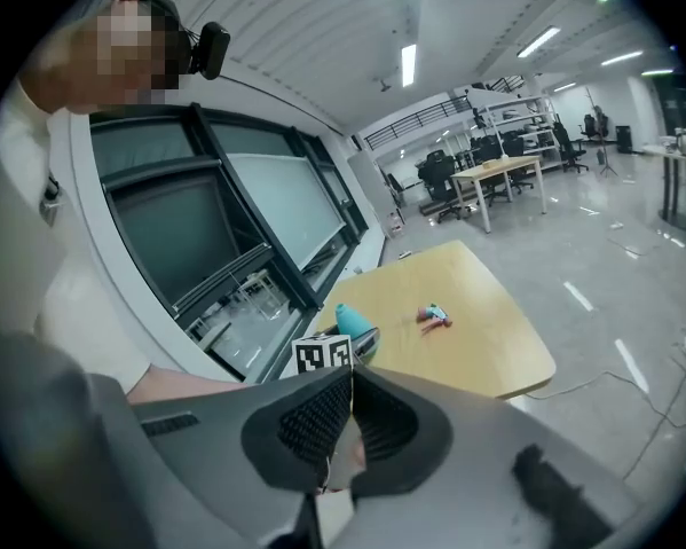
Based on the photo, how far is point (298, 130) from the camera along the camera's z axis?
255.1 cm

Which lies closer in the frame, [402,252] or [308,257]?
[308,257]

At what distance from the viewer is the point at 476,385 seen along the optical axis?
218mm

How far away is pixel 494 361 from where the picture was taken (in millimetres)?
230

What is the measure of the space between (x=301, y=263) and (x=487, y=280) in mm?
1635

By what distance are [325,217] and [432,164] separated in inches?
77.80

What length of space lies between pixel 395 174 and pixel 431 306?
16.402 feet

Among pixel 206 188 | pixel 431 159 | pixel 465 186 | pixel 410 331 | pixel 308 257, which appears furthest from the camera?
pixel 465 186

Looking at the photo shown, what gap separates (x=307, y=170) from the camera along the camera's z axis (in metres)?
2.493

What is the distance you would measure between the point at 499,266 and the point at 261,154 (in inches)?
113.12

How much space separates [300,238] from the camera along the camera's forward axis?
1.890 m

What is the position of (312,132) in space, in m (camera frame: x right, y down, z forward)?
(-0.634, -2.804, 2.882)

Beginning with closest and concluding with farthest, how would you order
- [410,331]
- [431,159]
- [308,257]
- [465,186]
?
1. [410,331]
2. [308,257]
3. [431,159]
4. [465,186]

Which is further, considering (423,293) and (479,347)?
(423,293)

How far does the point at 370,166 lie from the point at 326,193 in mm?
1133

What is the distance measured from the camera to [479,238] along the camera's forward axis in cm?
185.3

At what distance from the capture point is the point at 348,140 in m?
3.961

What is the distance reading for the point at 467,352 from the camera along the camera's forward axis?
0.280m

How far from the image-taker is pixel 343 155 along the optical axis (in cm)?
318.9

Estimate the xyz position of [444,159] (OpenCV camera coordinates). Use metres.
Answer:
(1.625, -1.889, 2.274)

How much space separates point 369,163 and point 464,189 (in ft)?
6.752

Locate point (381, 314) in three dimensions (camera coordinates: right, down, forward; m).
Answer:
(0.121, 0.125, 0.519)

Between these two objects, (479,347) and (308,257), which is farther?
(308,257)
